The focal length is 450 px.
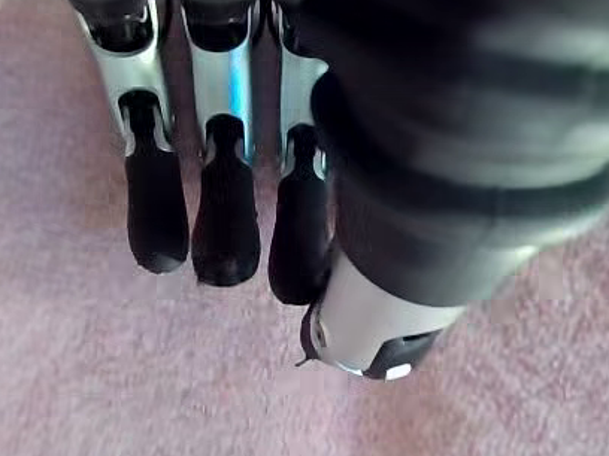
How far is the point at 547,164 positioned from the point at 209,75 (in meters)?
0.098

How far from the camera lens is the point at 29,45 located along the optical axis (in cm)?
11.9

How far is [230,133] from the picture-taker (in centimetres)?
13.5

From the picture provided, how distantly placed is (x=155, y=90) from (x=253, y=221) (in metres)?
0.048

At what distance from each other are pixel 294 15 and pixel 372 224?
3.5 cm

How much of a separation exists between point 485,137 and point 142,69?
10.0cm

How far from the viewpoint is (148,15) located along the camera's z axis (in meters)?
0.112

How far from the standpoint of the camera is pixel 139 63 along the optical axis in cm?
12.2

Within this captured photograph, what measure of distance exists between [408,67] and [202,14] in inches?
2.63

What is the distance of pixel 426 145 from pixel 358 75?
0.014 metres

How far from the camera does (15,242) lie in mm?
128

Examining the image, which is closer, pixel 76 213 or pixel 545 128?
pixel 545 128

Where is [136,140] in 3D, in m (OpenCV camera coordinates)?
(-0.048, -0.025, 0.128)

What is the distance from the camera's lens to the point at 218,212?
130 mm

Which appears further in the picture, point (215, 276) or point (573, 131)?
point (215, 276)

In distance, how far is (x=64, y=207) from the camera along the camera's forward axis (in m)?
0.128

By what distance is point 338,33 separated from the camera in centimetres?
6.2

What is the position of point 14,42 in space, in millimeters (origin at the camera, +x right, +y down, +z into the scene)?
(-79, -50, 118)

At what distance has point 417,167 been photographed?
66 mm

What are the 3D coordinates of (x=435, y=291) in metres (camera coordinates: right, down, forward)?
(0.022, 0.011, 0.080)
